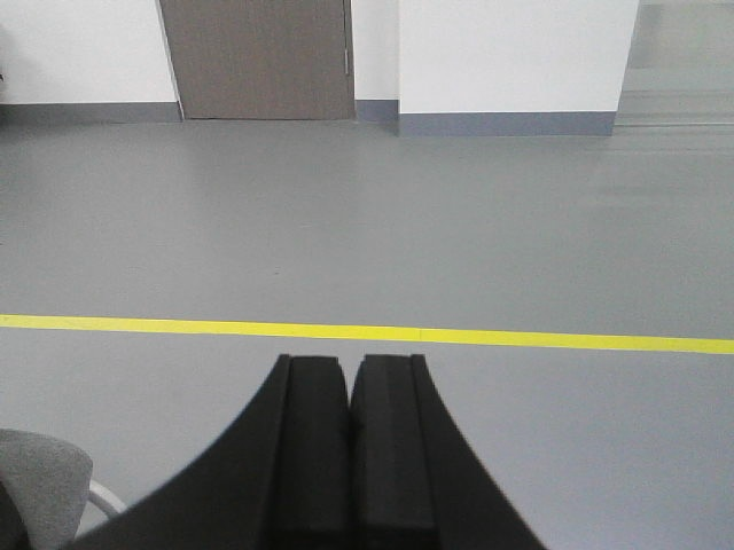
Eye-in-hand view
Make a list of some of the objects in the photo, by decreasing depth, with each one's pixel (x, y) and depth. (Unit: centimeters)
brown door: [232, 59]; 284.0 cm
gray fabric chair: [46, 479]; 68.7 cm

